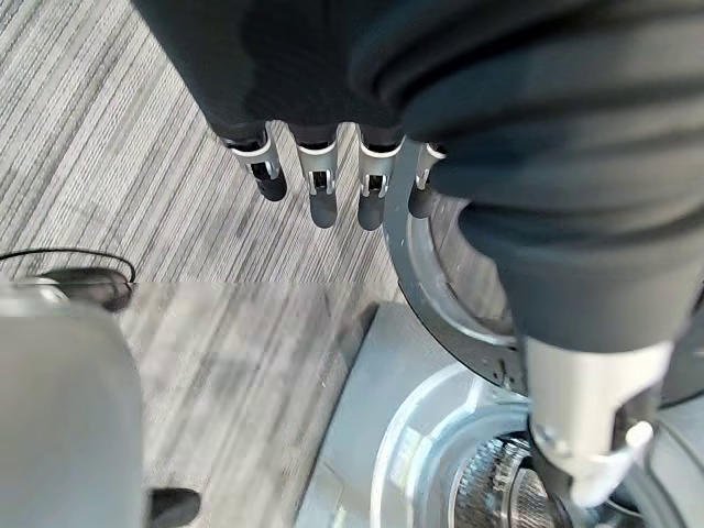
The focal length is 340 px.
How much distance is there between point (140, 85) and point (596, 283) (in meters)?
0.66

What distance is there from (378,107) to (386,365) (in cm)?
62.3

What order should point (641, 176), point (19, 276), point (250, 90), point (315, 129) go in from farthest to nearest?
point (19, 276) → point (315, 129) → point (250, 90) → point (641, 176)

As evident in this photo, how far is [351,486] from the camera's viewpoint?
1.997 ft

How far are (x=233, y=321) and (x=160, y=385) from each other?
153 mm

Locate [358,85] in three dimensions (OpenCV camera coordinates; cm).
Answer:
(0.0, -4.1, 7.1)

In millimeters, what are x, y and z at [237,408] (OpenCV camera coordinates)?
(-231, 234, 645)

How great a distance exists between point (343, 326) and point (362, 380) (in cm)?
12.6

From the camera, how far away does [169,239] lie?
1.836ft

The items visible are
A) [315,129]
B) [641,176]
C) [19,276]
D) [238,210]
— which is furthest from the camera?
[238,210]

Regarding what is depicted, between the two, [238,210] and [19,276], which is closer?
[19,276]

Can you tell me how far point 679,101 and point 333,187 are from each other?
13.7 cm

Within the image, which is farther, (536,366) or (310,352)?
(310,352)

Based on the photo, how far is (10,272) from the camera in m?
0.46

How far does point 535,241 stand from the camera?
0.06m

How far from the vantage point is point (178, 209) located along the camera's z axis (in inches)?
22.12

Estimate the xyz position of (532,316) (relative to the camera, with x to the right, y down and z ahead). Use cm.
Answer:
(3.7, 0.7, 7.3)

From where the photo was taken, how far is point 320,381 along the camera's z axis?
739 mm

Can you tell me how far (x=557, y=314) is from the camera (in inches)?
2.70

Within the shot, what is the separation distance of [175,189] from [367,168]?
0.51 meters

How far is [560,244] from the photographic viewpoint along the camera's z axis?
60 millimetres

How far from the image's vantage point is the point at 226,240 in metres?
0.61

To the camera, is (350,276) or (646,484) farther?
(350,276)
